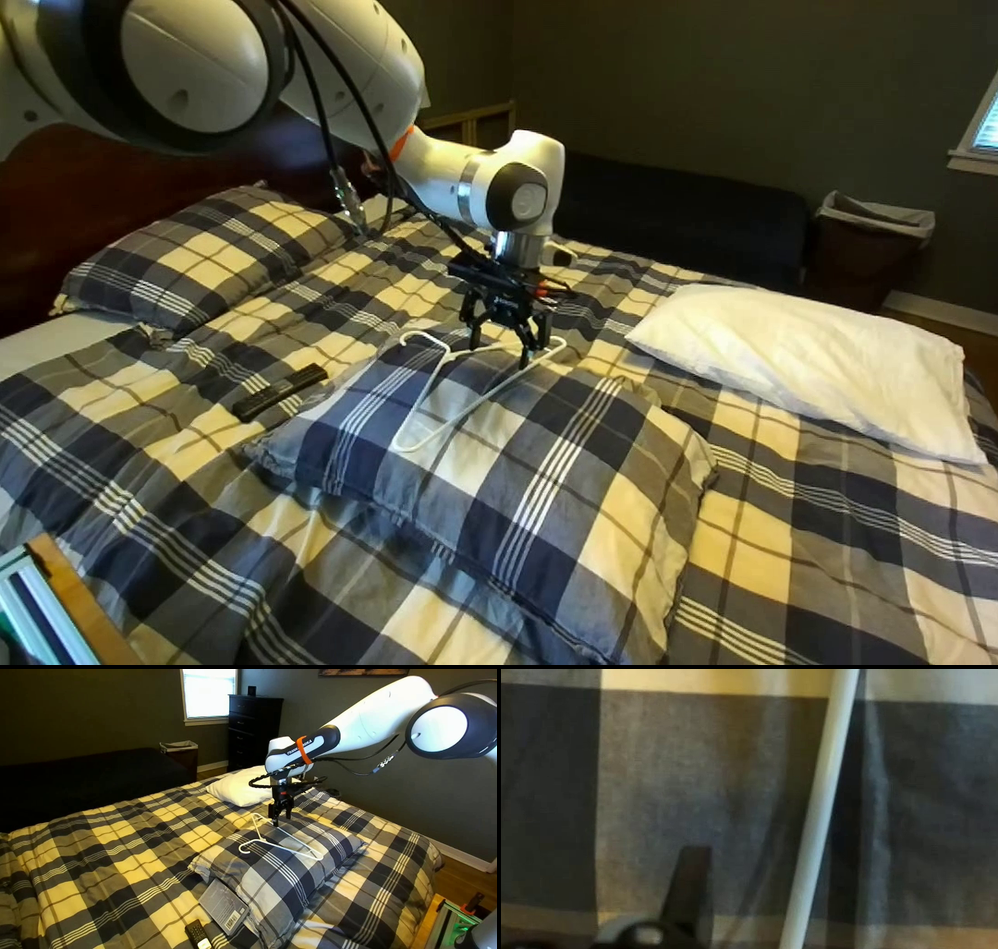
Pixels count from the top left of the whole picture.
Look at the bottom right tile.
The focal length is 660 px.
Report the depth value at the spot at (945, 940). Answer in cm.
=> 21.4 cm
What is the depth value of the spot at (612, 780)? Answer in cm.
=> 20.9 cm
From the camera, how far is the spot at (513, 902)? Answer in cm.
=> 21.9 cm
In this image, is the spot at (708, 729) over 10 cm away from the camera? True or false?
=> true
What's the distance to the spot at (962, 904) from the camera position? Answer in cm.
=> 21.2 cm
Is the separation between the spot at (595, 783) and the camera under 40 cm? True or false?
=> true
